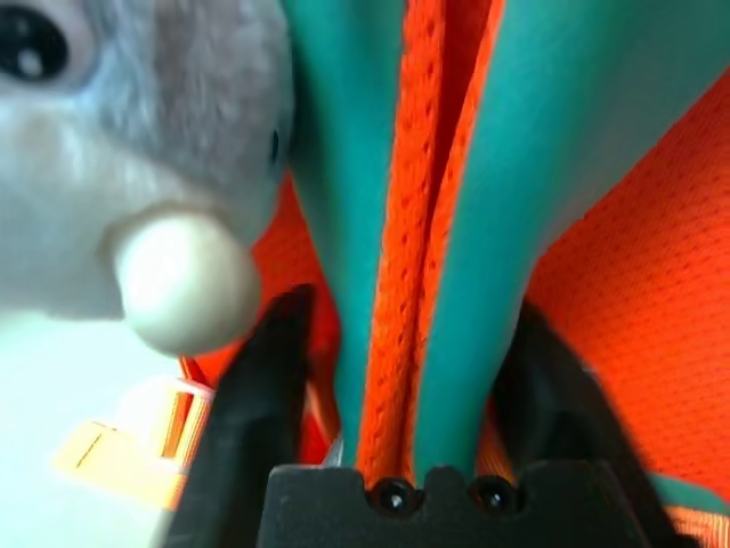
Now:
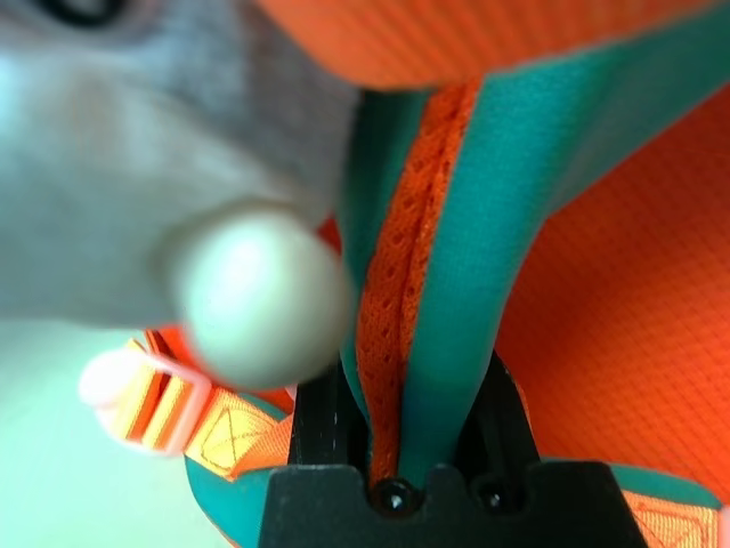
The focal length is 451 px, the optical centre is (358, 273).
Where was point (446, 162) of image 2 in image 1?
moved
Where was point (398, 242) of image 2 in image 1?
moved
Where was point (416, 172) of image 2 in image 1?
moved
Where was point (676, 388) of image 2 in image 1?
out of view
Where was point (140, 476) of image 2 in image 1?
out of view
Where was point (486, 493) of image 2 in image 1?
on the gripper
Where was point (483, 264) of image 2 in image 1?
moved
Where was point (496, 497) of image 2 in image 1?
on the gripper
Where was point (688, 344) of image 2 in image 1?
out of view
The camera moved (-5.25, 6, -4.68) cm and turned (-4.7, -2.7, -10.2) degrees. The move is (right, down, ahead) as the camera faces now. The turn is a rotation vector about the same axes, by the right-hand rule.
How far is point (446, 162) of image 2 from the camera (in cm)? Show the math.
Same point in image 1: it moved, so can't triangulate
Estimated depth ≈ 5.9 cm
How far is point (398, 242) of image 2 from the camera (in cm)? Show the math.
Same point in image 1: it moved, so can't triangulate
Estimated depth ≈ 6.5 cm
